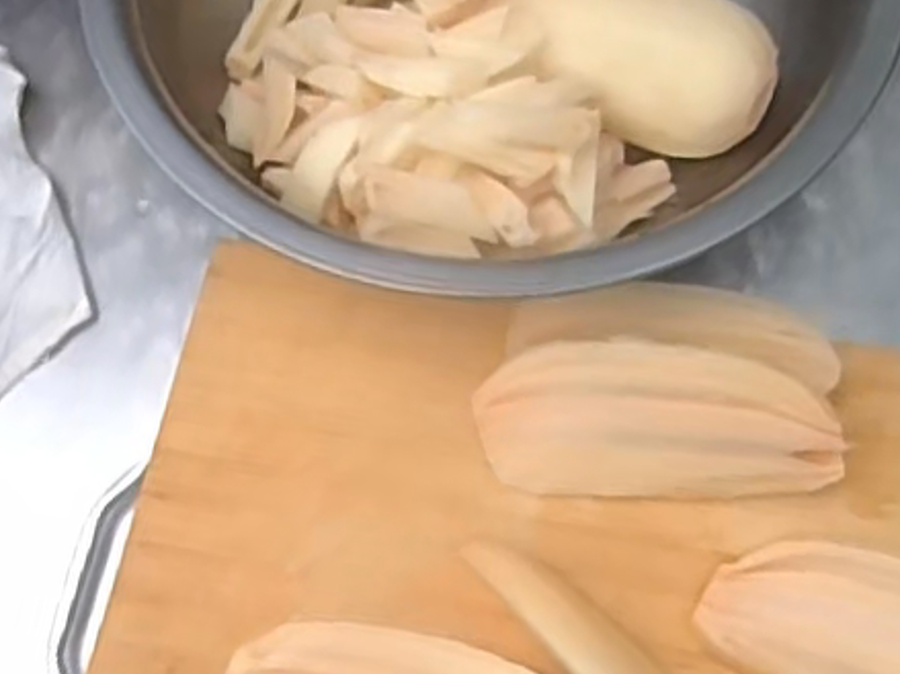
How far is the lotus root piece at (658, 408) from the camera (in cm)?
48.9
